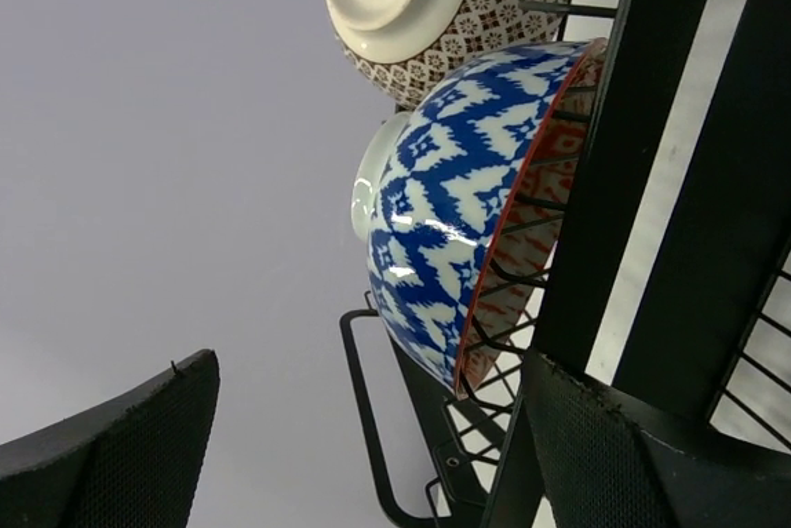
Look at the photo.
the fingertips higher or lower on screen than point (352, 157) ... Lower
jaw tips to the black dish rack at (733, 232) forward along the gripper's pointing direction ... 2 in
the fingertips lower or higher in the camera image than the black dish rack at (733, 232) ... Lower
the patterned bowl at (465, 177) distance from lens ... 5 in
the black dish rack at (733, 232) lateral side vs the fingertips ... Right
